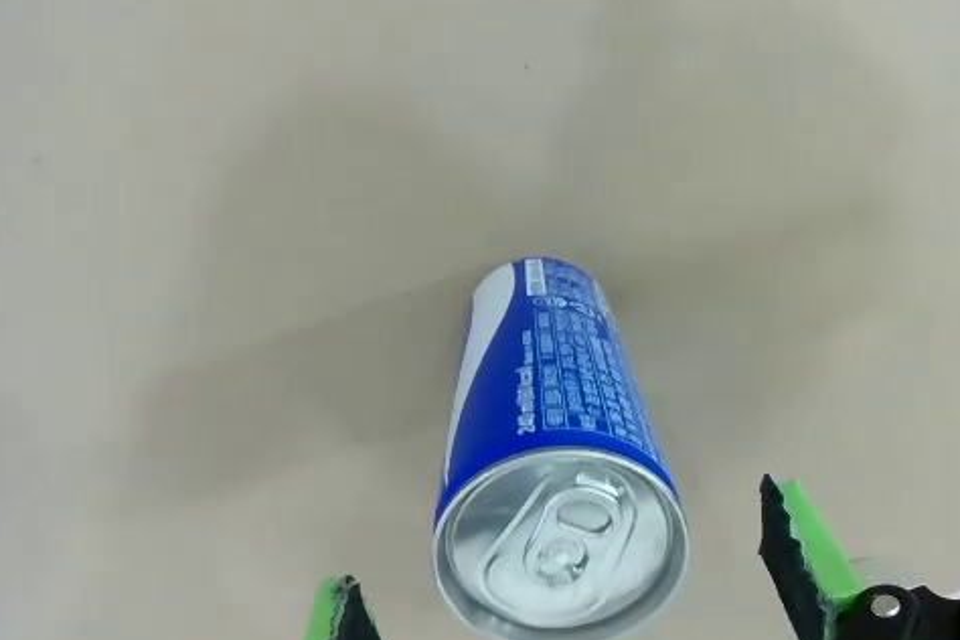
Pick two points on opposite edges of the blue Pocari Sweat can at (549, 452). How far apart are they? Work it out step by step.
Real size ≈ 4.3 cm
Edges: (446, 452), (659, 452)
Apparent size = 659 - 446 = 213 px
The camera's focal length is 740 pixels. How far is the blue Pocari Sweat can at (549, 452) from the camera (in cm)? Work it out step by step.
Depth = focal length · real size / apparent size = 740 · 4.3 / 213 = 14.9 cm
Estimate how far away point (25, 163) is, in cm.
23.8
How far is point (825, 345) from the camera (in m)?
0.27
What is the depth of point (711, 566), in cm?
30.5
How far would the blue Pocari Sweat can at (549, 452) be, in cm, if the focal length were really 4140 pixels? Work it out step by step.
Depth = focal length · real size / apparent size = 4140 · 4.3 / 213 = 83.6 cm
